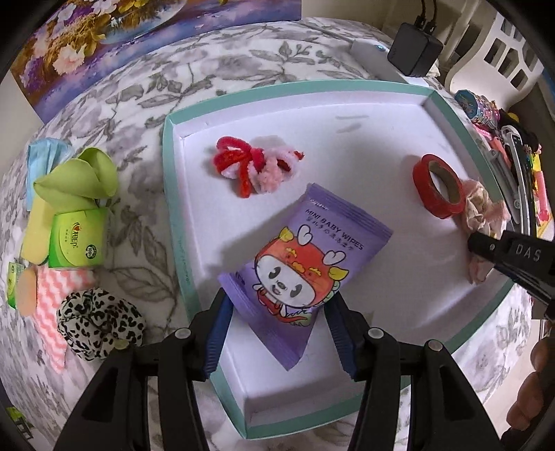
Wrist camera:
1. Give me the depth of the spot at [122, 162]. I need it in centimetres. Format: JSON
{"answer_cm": 15.6}
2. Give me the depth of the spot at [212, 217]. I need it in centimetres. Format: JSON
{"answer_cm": 14.0}
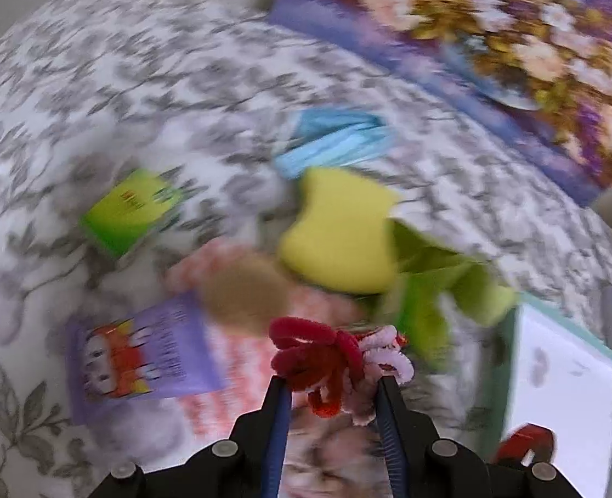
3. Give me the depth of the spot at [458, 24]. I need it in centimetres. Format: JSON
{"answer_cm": 33.1}
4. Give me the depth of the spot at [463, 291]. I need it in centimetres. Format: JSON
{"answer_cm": 21.7}
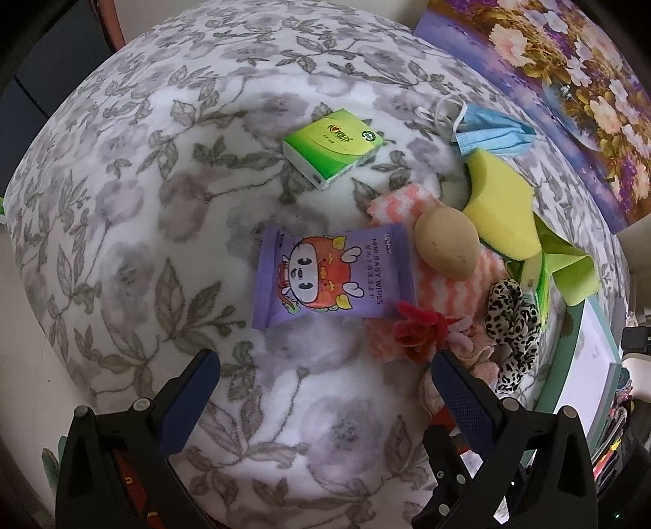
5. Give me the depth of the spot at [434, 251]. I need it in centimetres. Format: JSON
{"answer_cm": 13.7}
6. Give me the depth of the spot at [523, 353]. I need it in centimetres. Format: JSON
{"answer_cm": 13.5}
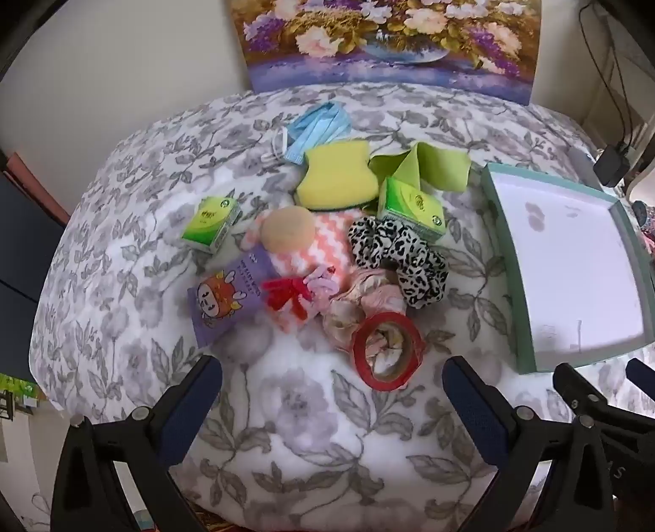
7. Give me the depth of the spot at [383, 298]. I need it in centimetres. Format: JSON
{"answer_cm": 19.6}
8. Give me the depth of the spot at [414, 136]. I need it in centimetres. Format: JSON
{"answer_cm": 31.7}
